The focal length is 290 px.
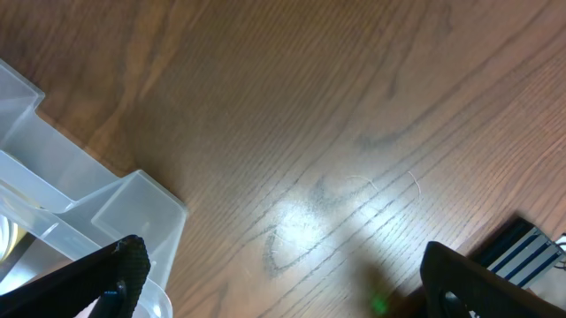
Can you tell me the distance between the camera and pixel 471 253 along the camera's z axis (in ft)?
1.065

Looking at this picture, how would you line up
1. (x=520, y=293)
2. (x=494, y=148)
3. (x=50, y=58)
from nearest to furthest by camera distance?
1. (x=520, y=293)
2. (x=50, y=58)
3. (x=494, y=148)

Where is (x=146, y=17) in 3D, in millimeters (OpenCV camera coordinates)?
(-113, -119, 240)

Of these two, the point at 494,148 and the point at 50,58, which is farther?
the point at 494,148

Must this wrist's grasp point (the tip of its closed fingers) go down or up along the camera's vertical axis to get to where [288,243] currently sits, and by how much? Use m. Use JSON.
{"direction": "down", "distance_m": 0.057}

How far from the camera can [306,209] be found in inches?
11.73

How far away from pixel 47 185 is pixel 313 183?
0.212m

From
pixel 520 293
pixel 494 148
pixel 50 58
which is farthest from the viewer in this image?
pixel 494 148

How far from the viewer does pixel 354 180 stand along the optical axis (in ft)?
0.958

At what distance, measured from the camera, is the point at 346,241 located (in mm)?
311

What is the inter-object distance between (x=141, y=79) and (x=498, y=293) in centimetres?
27.6

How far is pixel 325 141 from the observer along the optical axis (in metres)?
0.279

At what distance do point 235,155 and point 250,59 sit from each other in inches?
3.52

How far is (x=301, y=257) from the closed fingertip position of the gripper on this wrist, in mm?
232

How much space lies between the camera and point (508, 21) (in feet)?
0.843

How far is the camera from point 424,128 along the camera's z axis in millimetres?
281

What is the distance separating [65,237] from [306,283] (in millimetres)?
247

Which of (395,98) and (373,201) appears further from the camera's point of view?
(373,201)

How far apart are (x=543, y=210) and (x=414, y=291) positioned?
167mm

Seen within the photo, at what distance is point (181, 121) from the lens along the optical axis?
0.266m

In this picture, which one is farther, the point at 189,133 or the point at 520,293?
the point at 189,133

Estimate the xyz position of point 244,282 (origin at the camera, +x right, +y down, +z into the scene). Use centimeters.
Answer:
(-4.0, 13.9, 31.9)

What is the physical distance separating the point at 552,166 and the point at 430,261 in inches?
12.64

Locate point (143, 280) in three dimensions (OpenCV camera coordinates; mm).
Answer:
(-46, 41, 95)

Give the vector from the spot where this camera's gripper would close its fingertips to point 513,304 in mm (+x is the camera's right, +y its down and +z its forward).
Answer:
(49, -4, -35)

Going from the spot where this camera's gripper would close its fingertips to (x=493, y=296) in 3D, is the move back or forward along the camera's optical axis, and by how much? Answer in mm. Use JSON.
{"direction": "back", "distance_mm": 31}

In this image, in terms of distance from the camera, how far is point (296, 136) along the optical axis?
0.276 m
